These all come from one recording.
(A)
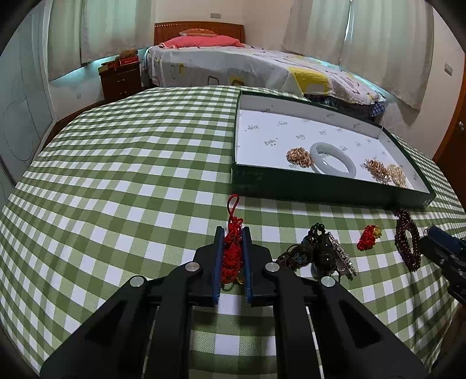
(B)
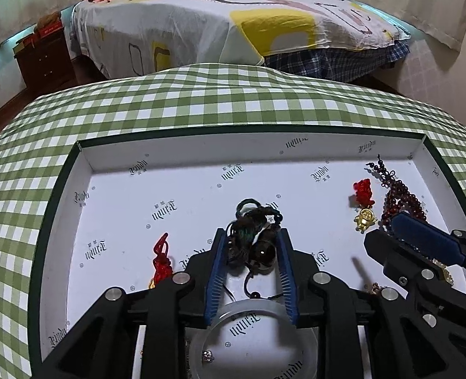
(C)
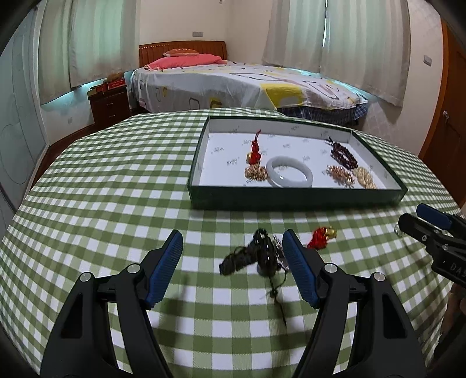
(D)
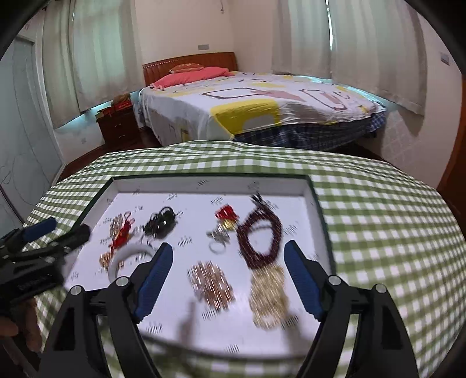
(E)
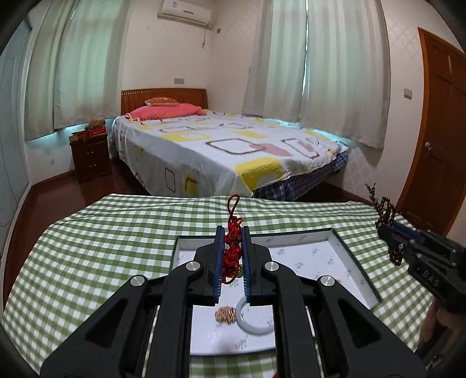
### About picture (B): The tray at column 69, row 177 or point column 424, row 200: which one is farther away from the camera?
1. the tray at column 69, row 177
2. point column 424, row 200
2.

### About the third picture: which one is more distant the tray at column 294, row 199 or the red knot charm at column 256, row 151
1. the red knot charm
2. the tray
1.

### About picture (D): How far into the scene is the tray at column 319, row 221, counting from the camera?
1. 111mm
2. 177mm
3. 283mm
2.

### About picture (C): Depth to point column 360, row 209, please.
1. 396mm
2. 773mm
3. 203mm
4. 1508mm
3.

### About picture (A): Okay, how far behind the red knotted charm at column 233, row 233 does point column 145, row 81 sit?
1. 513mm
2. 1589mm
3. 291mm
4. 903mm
2.

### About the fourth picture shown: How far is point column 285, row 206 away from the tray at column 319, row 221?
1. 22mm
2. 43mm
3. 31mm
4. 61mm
4.

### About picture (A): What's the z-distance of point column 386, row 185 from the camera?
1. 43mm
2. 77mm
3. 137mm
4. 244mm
3.

